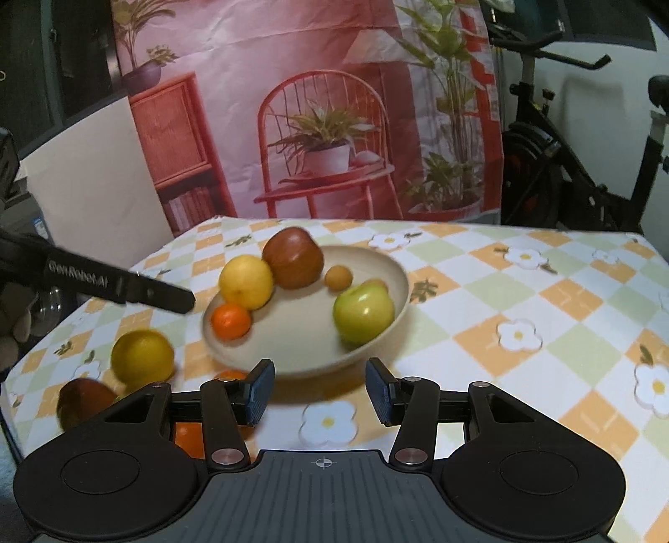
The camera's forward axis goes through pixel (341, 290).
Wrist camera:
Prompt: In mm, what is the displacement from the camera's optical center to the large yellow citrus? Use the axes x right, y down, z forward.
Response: (-69, -9, 284)

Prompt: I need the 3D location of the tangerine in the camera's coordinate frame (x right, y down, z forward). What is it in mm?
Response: (-79, 26, 268)

